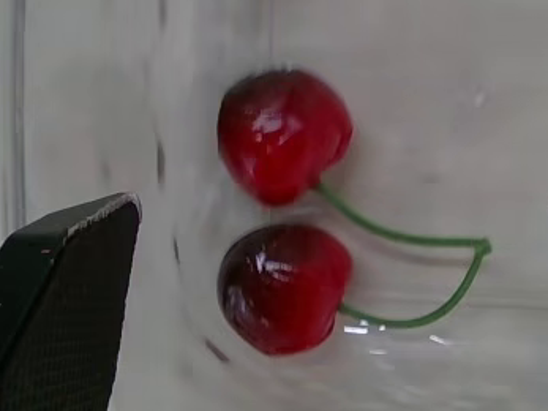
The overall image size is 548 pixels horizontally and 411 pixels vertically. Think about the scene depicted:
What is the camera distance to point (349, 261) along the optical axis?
155mm

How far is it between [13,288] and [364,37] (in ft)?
0.356

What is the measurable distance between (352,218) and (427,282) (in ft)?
0.079

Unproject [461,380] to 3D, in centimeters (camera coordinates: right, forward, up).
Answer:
(4.6, 15.3, -4.3)

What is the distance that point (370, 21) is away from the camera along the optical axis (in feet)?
0.487

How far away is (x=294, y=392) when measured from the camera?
0.164 meters

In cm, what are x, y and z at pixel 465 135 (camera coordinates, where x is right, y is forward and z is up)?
(4.6, 14.8, 1.7)

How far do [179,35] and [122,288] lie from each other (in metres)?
0.083

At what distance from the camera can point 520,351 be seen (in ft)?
0.489

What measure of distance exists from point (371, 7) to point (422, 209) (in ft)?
0.168

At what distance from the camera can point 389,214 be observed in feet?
0.505

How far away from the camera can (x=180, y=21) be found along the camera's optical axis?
0.156m

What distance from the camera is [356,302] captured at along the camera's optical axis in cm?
15.8

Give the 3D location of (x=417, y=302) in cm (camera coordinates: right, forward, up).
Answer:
(3.6, 15.5, -2.4)

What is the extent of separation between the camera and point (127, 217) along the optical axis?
9.7cm

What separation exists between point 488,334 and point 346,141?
59 millimetres

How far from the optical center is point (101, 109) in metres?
0.162

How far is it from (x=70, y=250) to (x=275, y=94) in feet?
0.250
